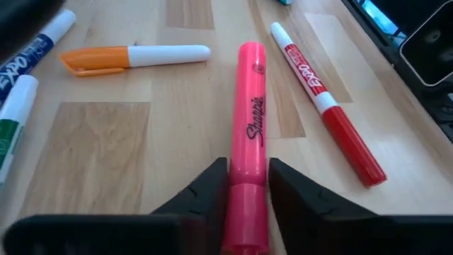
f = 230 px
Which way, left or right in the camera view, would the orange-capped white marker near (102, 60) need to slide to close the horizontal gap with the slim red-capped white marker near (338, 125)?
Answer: right
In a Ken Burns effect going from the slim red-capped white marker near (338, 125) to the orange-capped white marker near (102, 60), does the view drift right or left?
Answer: left
